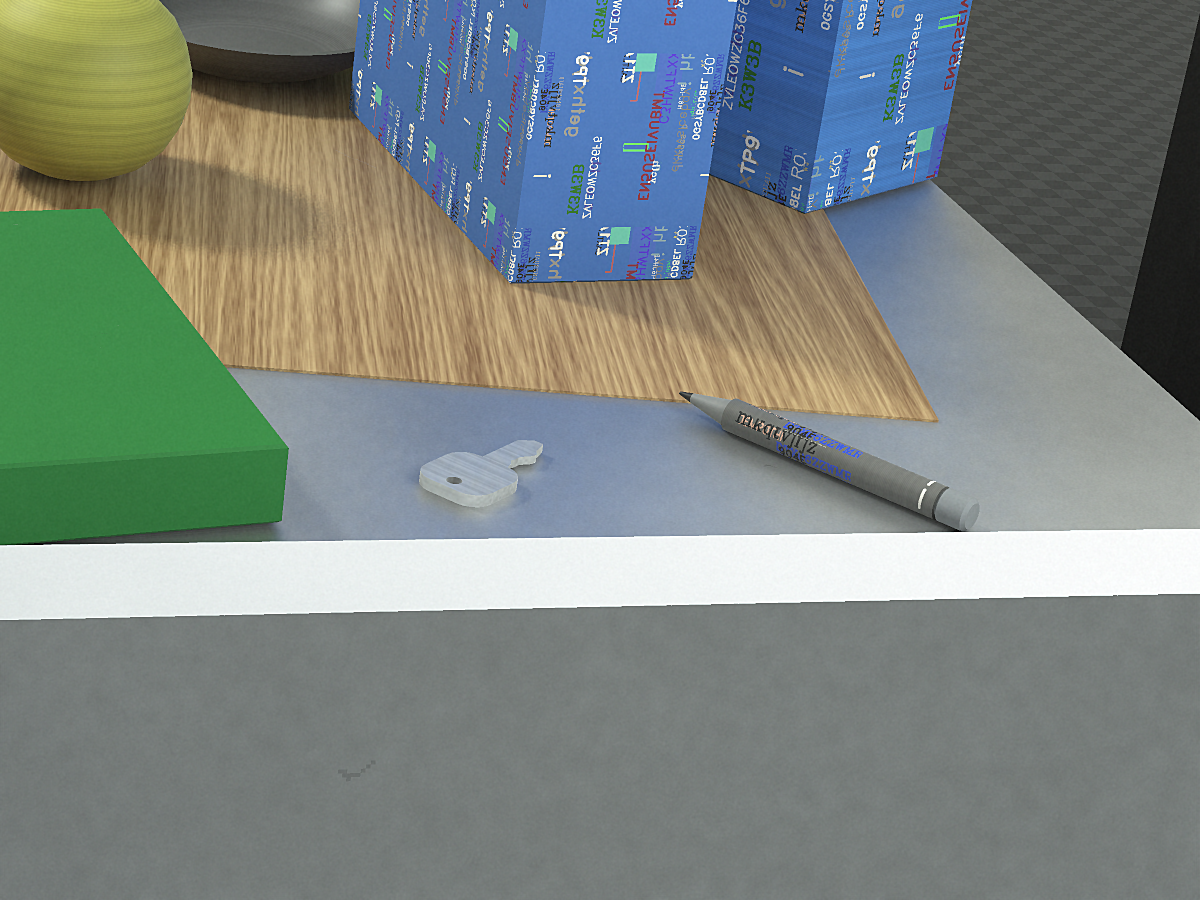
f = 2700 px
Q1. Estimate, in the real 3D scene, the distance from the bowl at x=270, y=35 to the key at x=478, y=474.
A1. about 35.2 centimeters

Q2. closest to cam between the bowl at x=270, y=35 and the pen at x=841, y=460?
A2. the pen

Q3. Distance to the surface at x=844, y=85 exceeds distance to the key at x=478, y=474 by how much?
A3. about 20.7 centimeters

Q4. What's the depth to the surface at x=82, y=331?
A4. about 66.5 centimeters

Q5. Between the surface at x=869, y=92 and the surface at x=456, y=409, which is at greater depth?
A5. the surface at x=869, y=92

